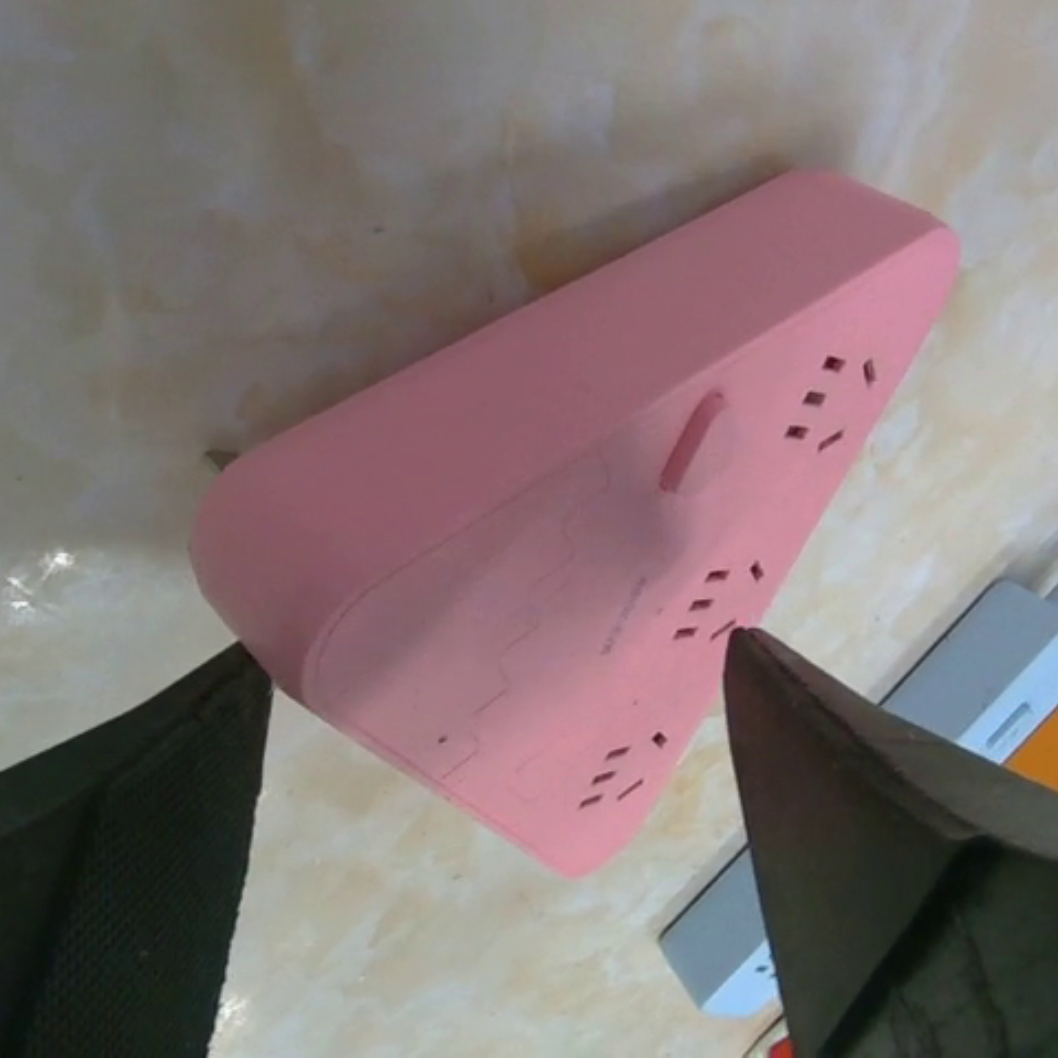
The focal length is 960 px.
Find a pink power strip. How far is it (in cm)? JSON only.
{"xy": [492, 552], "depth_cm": 12.5}
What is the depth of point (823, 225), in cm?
15.8
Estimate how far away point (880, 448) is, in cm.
23.6
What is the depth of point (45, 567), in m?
0.15
